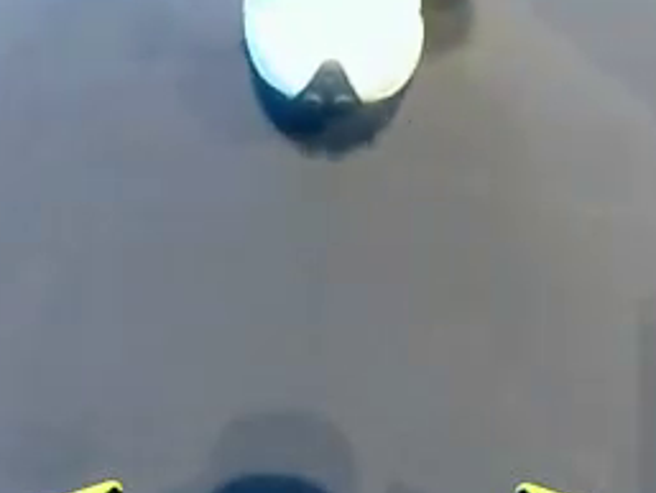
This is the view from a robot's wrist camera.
What's the spatial distance between the spot at (236, 450) and the spot at (353, 284)? Measure in millimetres. Digits only. 100
Please report the distance between the lens and the spot at (49, 57). Measure in millimetres. Digits only. 319
Quick one: depth of the spot at (422, 213)? Measure in millimetres. Digits only. 288
From the camera, how far is the spot at (506, 11)? Measure in millimetres. Digits only. 358
Taking depth into account, what's the distance between the spot at (422, 213) and the spot at (29, 220)? Measure in millimetres. Digits only. 221
For the spot at (29, 220) and the spot at (236, 450), how much farther from the camera is the first? Measure in millimetres. Digits only. 38
At what distance from the camera does the spot at (376, 458) appear? Measure in millimetres. Digits only. 238
